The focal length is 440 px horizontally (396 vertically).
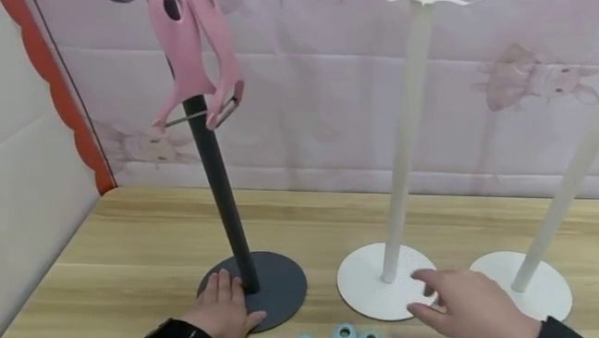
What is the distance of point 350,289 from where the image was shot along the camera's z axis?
1.857 ft

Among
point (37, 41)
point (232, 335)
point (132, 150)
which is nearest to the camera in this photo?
point (232, 335)

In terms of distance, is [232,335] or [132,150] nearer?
[232,335]

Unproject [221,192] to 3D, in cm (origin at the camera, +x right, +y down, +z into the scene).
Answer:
(-7.7, 2.7, 46.9)

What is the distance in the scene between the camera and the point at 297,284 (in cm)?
57.8

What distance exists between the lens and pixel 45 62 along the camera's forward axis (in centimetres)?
64.6

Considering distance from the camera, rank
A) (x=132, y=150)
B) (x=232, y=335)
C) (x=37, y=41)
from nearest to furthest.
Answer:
(x=232, y=335) → (x=37, y=41) → (x=132, y=150)

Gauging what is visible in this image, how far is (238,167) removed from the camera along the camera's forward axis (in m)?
0.73

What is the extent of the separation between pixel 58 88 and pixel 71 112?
0.04 meters

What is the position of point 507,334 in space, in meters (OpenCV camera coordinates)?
(0.167, 0.148, 0.327)

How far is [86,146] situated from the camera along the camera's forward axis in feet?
2.41

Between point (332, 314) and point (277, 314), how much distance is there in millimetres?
68

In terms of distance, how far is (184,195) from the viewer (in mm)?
748

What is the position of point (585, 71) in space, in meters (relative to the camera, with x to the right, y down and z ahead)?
(0.405, -0.155, 0.593)

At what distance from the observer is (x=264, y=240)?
0.65 meters

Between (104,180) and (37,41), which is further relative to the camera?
(104,180)

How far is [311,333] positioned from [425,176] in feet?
1.13

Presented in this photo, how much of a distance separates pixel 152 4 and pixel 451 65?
0.42 meters

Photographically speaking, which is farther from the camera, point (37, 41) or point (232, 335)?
point (37, 41)

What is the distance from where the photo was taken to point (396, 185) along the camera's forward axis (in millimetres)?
463

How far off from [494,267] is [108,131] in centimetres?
60.3

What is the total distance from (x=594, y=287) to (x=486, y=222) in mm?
193

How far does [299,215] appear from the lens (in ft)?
2.30
